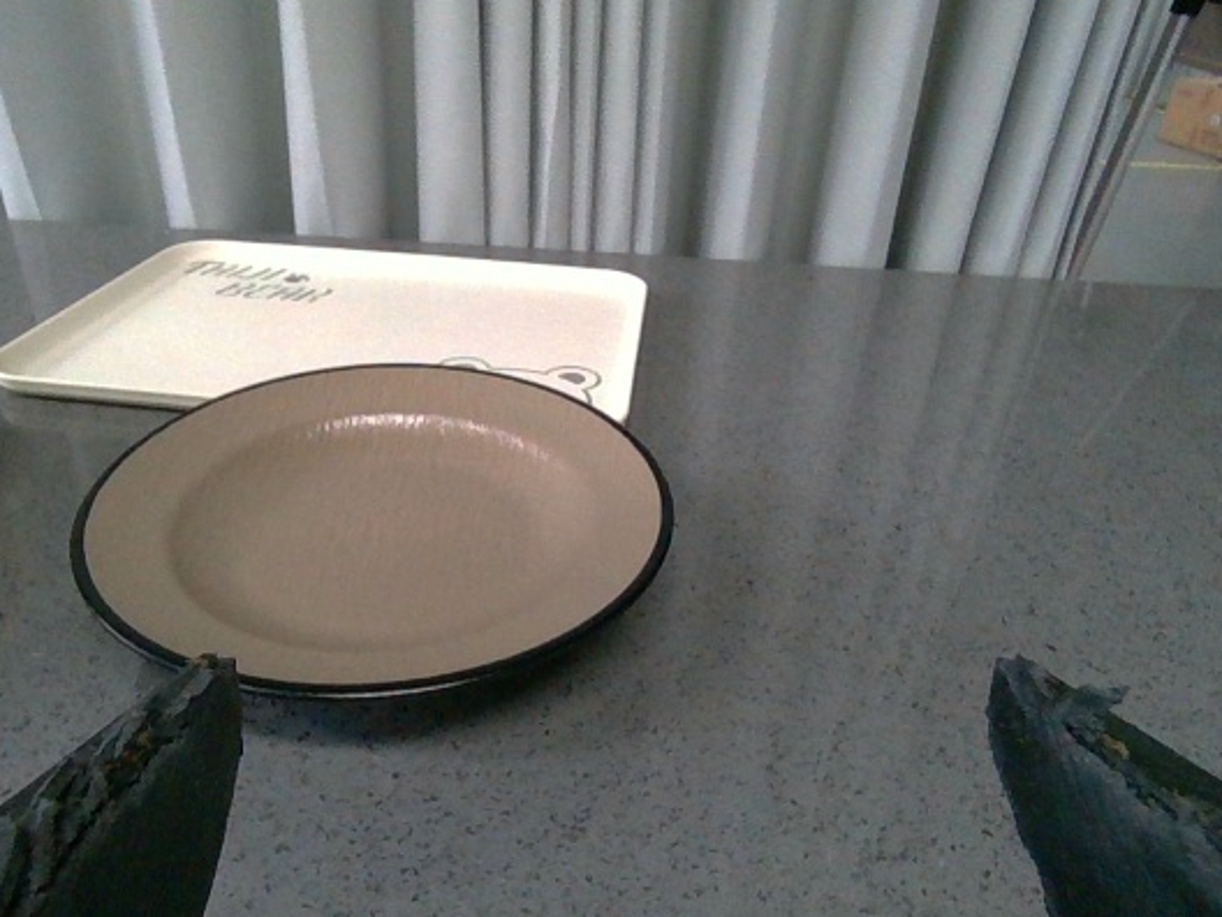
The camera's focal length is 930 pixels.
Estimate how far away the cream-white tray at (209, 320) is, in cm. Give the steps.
True size ≈ 38.5 cm
Edge pixels: (48, 320), (640, 335)
Size in pixels = √((640 − 48)² + (335 − 320)²) = 592 px
Depth = focal length × true size / size in pixels = 930 × 38.5 / 592 = 60.5 cm
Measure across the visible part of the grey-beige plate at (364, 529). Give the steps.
True size ≈ 21.2 cm
Edge pixels: (75, 531), (670, 531)
Size in pixels = 670 − 75 = 595 px
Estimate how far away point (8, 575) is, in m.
0.380
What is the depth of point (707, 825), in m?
0.278
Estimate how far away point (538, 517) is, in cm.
37.8
